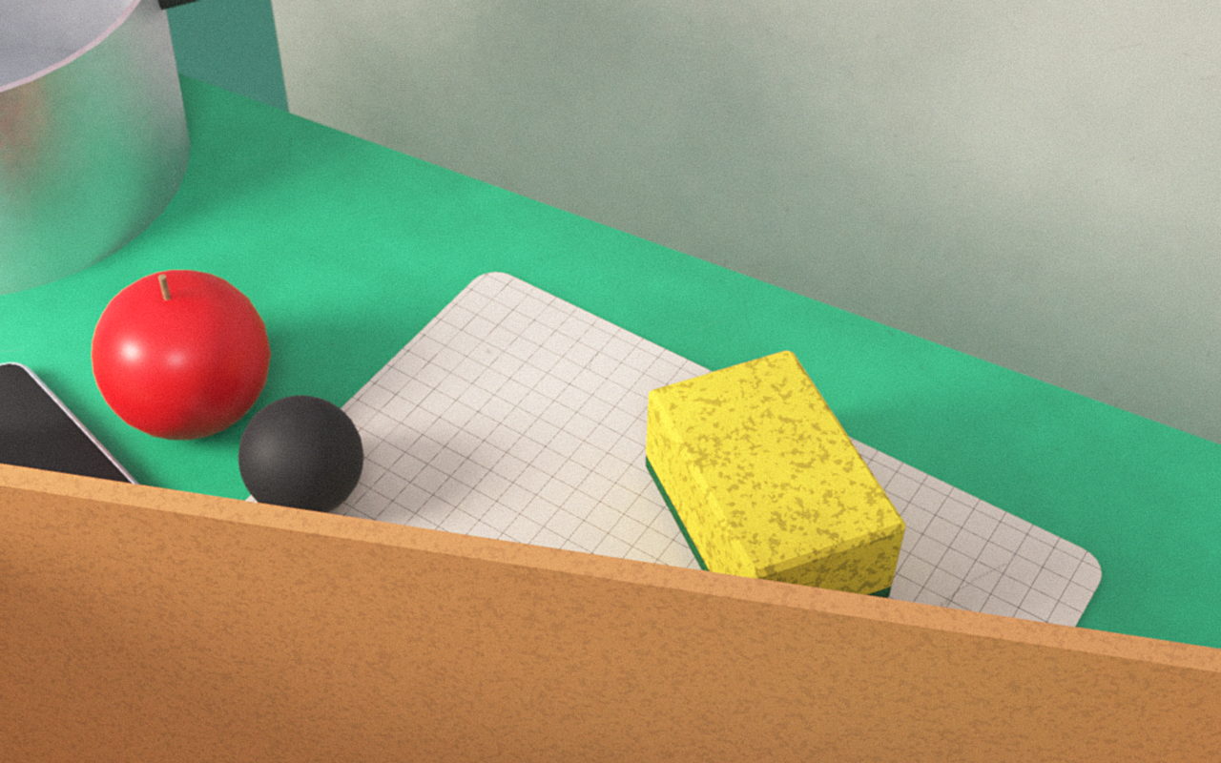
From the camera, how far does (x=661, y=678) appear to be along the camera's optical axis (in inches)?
15.15

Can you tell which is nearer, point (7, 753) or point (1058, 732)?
point (1058, 732)

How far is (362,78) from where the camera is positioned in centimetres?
113.2

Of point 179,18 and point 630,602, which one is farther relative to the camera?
point 179,18

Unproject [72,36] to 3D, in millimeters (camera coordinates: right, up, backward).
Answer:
(-245, 157, -754)

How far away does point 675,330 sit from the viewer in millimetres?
649

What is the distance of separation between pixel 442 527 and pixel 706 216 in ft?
1.724

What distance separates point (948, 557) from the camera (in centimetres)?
57.4

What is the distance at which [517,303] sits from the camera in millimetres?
656

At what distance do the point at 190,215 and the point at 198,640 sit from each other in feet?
1.050

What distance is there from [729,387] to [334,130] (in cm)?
25.3

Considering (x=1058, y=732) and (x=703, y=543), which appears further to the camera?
(x=703, y=543)

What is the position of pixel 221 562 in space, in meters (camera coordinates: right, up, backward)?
(-0.090, -0.042, -0.382)

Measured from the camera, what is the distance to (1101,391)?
1008 mm

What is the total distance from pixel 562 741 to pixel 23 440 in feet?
0.908

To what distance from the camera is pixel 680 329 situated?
64.9 cm

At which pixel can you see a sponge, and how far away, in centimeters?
[771, 480], 54.4 centimeters

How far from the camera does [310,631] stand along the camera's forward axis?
0.397 m
